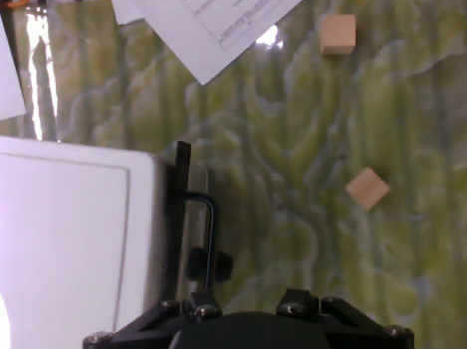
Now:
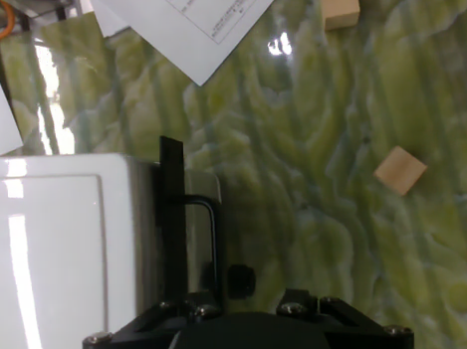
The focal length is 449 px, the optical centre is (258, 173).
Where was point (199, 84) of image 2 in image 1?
[202, 83]
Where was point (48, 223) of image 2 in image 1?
[79, 204]
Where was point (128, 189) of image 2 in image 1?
[152, 185]
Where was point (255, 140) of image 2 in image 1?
[245, 142]
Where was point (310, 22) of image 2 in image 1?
[309, 44]
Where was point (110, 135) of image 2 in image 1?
[111, 116]
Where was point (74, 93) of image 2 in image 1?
[81, 72]
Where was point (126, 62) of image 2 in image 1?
[136, 51]
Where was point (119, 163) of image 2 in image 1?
[148, 162]
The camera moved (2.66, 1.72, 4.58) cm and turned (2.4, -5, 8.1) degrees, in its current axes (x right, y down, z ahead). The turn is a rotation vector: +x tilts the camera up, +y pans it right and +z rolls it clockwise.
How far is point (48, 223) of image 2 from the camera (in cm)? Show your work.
Same point in image 1: (79, 204)
Lens distortion: small
Without the rotation = (79, 204) rotated by (-2.4, 5, -8.1) degrees = (129, 243)
Shift in x = 129 - 48 = 81 px
Pixels from centre = 129 - 258 = -129 px
Depth = (focal length * move right - pixels from centre * move ahead) / shift = (449 * 2.66 - (-129) * 4.58) / 81 = (1194.34 - (-590.82)) / 81 = 1785.16 / 81 = 22.0 cm
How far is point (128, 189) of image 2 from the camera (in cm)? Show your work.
Same point in image 1: (152, 185)
Lens distortion: small
Without the rotation = (152, 185) rotated by (-2.4, 5, -8.1) degrees = (196, 215)
Shift in x = 196 - 128 = 68 px
Pixels from centre = 196 - 258 = -62 px
Depth = (focal length * move right - pixels from centre * move ahead) / shift = (449 * 2.66 - (-62) * 4.58) / 68 = (1194.34 - (-283.96)) / 68 = 1478.3 / 68 = 21.7 cm
